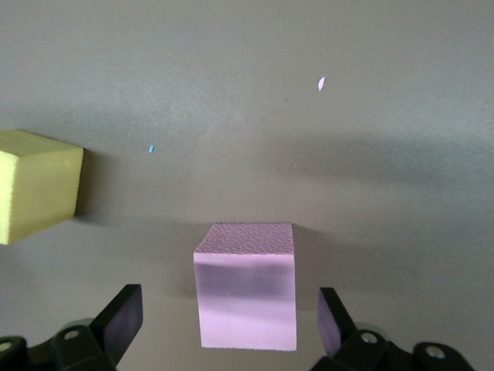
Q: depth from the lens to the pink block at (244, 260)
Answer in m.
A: 0.176 m
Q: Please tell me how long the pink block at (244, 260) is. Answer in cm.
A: 8.3 cm
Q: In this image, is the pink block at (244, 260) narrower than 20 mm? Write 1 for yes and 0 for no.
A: 0
